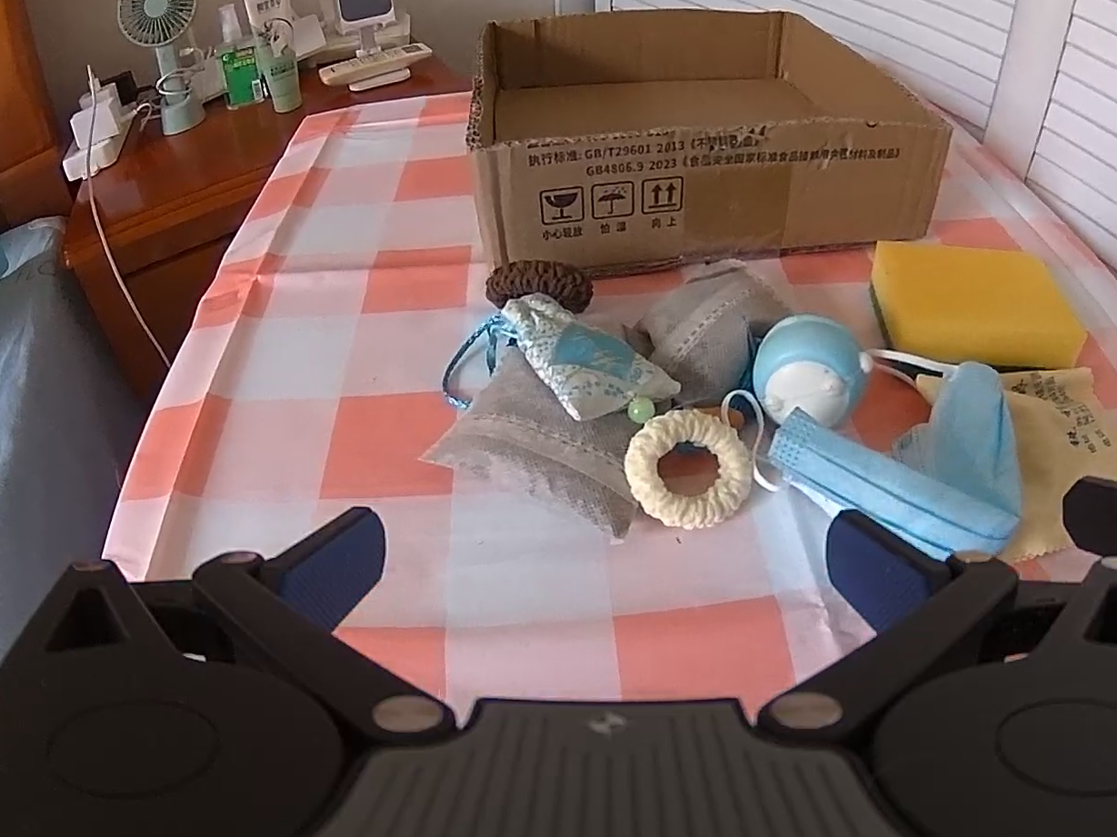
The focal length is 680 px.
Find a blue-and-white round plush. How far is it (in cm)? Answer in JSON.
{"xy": [808, 364], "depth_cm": 24.5}
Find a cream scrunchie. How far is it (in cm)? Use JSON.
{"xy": [693, 426], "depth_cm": 23.8}
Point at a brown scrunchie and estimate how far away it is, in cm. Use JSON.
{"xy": [515, 279], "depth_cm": 29.3}
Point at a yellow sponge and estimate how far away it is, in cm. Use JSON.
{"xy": [950, 303], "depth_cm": 28.4}
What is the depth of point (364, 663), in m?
0.067
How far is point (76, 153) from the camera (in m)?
0.582
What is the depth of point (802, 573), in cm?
22.1
